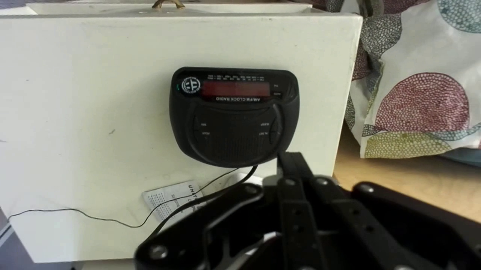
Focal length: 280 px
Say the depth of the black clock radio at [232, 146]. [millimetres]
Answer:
About 288 mm
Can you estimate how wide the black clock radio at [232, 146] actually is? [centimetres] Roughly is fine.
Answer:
About 13 cm
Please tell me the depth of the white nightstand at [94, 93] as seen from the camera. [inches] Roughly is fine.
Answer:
About 12 in
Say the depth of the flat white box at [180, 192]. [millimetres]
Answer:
About 374 mm
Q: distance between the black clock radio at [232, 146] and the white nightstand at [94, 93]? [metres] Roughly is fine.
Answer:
About 0.16 m
